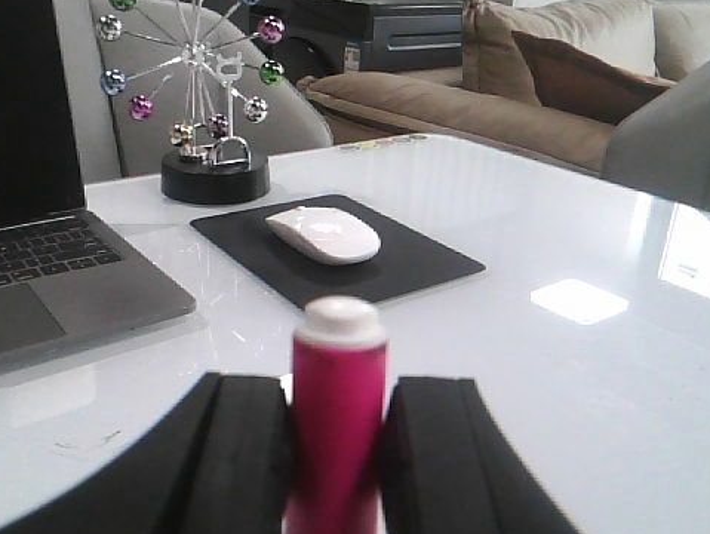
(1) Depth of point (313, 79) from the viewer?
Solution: 1.71 m
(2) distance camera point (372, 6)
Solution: 1.78 m
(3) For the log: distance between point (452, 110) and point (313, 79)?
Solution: 0.42 m
